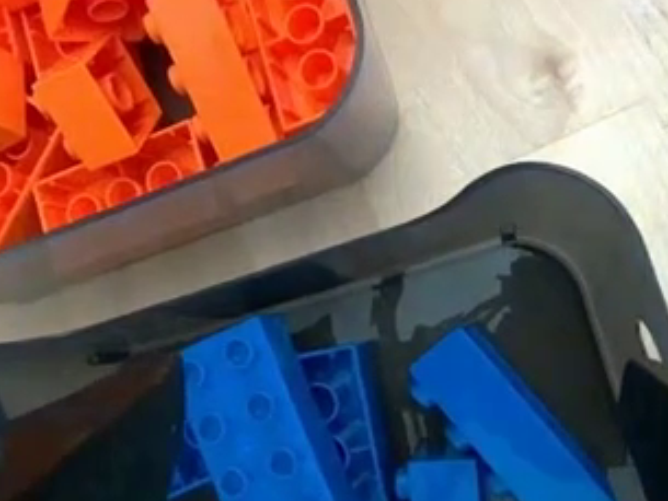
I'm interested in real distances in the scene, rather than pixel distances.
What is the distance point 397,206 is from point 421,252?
0.093 ft

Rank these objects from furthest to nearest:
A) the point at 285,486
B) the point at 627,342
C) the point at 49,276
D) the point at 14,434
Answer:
the point at 49,276, the point at 627,342, the point at 285,486, the point at 14,434

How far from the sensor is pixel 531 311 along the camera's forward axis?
22.6cm

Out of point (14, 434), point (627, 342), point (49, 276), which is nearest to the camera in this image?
point (14, 434)

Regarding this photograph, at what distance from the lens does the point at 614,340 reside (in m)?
0.218

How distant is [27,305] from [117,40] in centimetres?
11.4

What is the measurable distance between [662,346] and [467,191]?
5.3 centimetres

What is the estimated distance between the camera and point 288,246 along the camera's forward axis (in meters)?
0.252

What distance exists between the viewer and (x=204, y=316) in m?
0.227

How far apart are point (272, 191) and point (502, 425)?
0.093 metres

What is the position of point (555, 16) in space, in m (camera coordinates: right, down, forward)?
(0.072, -0.076, 0.231)

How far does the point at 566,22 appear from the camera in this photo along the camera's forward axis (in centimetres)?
23.0

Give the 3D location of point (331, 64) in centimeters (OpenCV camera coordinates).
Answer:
(-0.1, -5.9, 22.6)

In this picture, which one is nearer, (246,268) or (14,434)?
(14,434)

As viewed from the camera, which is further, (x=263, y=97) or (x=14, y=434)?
(x=263, y=97)

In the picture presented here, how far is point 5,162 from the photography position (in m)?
0.250

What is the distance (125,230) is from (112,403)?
125 millimetres

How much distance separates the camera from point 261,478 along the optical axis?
19.8 centimetres

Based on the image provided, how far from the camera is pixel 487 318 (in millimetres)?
230

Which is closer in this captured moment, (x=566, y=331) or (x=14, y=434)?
(x=14, y=434)

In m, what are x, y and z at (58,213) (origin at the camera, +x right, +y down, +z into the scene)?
(-0.096, -0.013, 0.250)

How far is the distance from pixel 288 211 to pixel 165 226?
0.053 m

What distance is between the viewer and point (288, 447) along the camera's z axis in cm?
19.5
